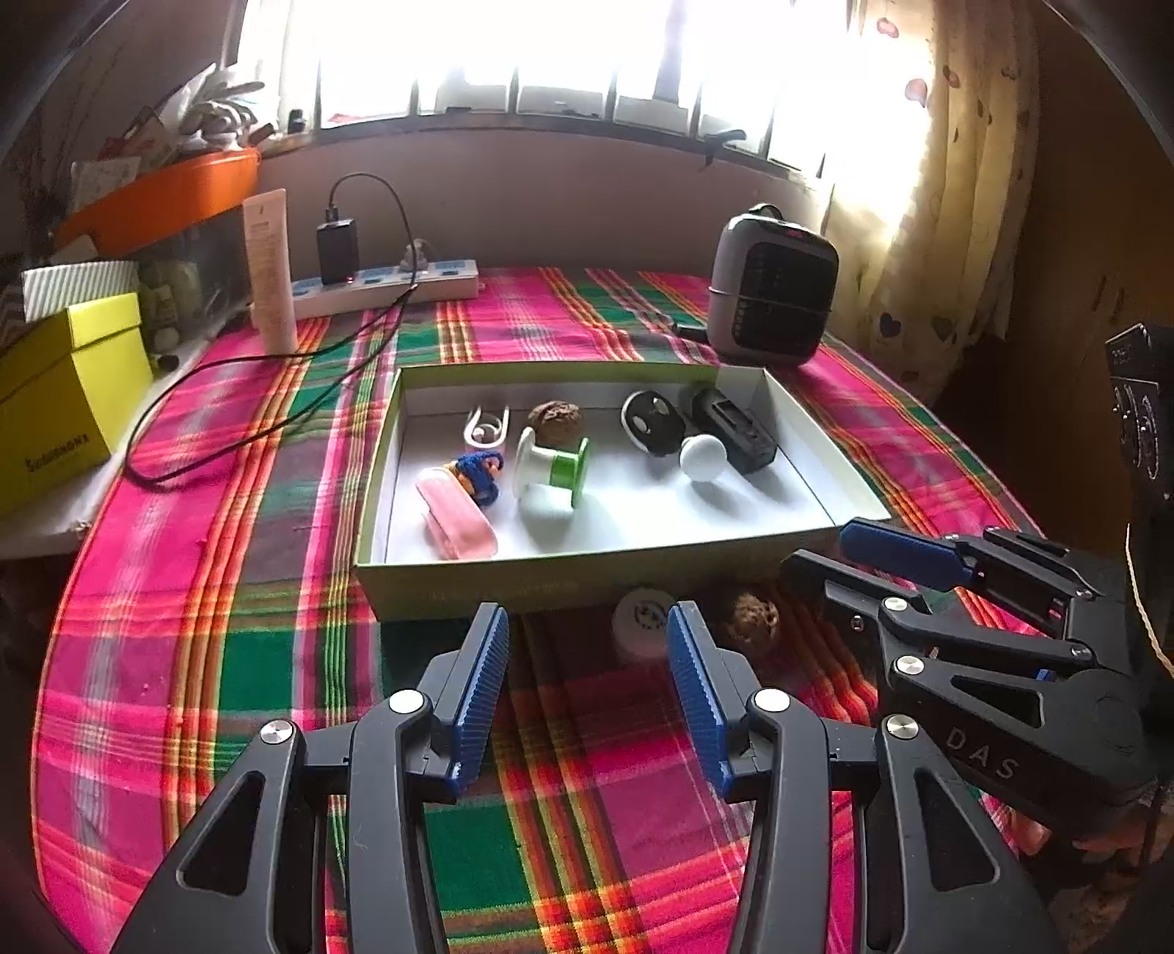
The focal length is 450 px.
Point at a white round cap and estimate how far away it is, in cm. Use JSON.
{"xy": [642, 614], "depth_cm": 16.1}
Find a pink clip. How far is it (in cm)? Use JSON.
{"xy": [458, 525], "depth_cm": 17.2}
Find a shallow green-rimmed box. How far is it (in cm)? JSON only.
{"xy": [642, 525], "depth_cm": 21.7}
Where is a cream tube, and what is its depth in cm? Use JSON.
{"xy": [266, 243], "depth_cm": 24.4}
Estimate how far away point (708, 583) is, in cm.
18.6
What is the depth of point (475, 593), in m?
0.156
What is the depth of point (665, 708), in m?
0.152
